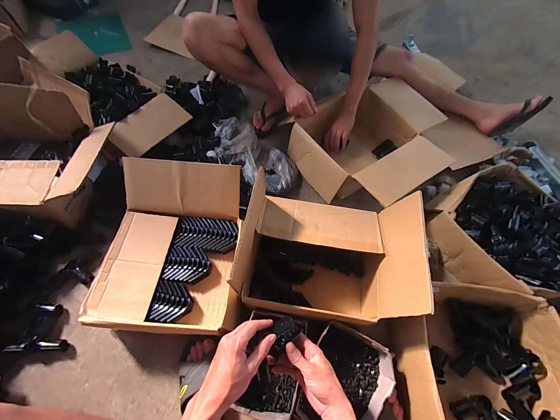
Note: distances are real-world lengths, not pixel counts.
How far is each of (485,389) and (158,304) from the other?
783 millimetres

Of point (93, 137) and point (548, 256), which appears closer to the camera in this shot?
point (548, 256)

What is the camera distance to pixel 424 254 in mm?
495

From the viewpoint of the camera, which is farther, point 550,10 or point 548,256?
point 550,10

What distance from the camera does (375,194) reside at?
0.688 m

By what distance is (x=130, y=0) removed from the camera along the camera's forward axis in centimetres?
142.8

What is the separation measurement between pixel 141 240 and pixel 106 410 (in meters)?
0.388

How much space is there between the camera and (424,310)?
45.7 cm

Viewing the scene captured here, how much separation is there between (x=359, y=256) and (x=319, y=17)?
0.954m

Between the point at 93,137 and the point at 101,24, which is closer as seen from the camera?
the point at 93,137

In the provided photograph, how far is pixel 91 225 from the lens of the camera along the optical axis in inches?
31.25

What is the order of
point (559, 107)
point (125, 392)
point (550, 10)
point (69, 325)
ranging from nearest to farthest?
point (125, 392), point (69, 325), point (559, 107), point (550, 10)

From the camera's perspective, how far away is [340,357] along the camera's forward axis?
24.59 inches

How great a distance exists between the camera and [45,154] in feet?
2.607

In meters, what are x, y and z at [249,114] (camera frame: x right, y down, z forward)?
(-0.130, -0.403, 1.072)

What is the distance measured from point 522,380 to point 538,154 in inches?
29.56

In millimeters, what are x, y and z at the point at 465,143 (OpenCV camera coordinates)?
(668, -239, 917)

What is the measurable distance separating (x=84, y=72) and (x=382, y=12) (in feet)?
5.248

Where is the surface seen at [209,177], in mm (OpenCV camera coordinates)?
(-179, -83, 647)

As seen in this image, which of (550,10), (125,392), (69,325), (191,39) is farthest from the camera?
(550,10)

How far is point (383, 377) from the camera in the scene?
0.572m

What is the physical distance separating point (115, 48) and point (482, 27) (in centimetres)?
205.0

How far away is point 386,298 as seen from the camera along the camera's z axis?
0.555 metres
